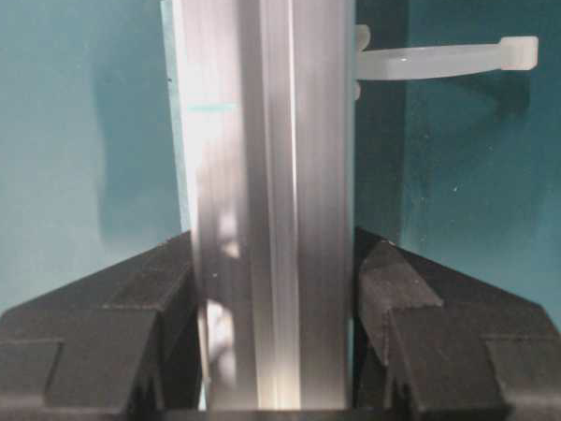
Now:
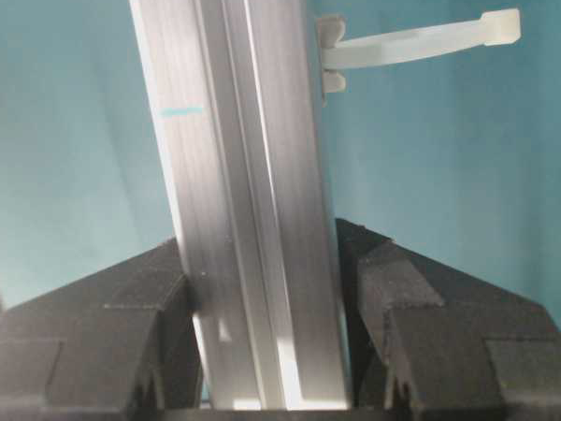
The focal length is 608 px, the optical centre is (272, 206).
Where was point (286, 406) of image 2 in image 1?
moved
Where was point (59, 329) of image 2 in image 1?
on the gripper
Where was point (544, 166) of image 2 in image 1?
out of view
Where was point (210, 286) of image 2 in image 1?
moved
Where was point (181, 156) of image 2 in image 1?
moved
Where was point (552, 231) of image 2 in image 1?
out of view
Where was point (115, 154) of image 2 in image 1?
out of view
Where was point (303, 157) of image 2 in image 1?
moved
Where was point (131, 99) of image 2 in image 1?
out of view
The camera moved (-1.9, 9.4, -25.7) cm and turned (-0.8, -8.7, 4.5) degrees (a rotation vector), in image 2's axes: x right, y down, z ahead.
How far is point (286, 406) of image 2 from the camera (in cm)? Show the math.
Same point in image 1: it moved, so can't triangulate
Depth by eye ≈ 12.1 cm
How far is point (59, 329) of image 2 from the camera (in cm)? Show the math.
Same point in image 1: it moves with the camera, so can't triangulate
Depth by eye ≈ 8.3 cm
